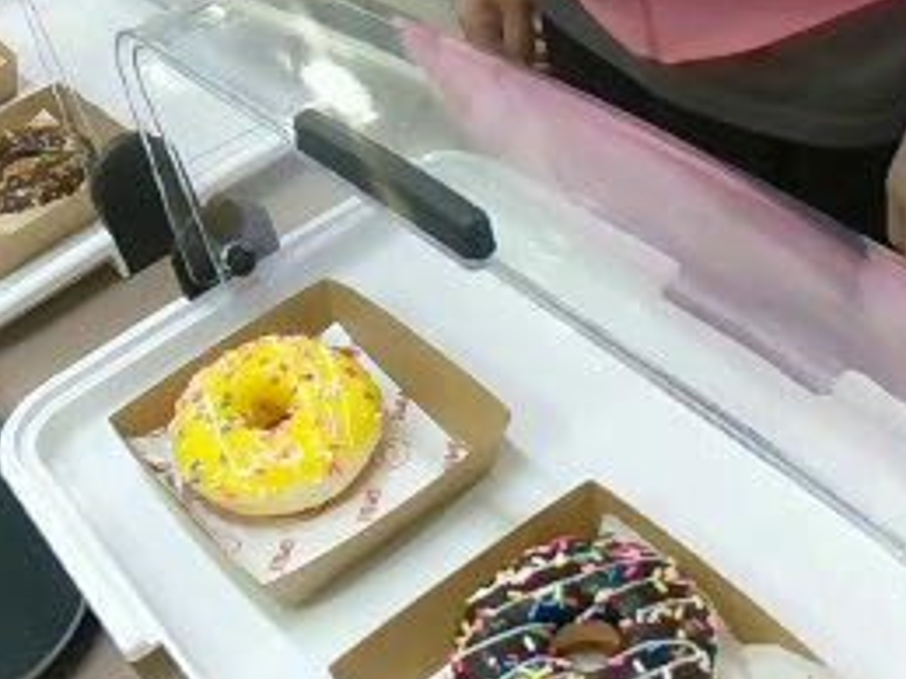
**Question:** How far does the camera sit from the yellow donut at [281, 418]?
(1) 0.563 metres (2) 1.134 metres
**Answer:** 1

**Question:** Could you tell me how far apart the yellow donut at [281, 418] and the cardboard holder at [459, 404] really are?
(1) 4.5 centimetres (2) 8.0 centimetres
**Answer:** 2

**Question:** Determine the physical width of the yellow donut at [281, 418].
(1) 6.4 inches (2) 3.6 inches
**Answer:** 2

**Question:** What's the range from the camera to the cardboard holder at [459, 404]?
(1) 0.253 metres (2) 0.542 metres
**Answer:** 2

